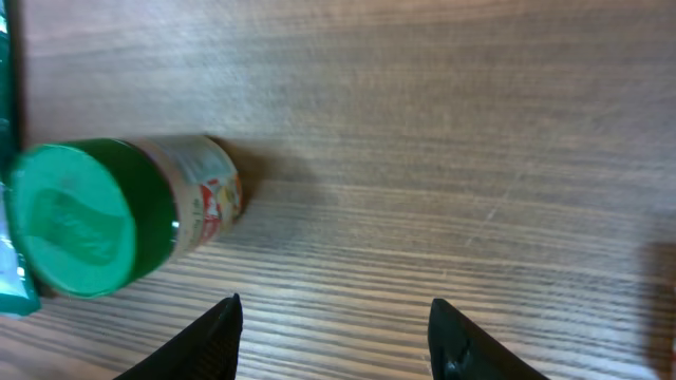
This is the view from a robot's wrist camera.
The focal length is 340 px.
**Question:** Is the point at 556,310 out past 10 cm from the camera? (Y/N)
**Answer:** Y

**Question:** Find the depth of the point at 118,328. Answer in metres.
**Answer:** 0.263 m

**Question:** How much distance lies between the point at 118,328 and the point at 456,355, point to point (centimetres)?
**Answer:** 28.1 cm

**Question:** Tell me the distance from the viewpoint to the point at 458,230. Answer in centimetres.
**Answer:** 18.0 cm

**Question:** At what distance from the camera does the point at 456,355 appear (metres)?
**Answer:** 0.073 m

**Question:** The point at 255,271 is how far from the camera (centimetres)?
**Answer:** 21.8 cm

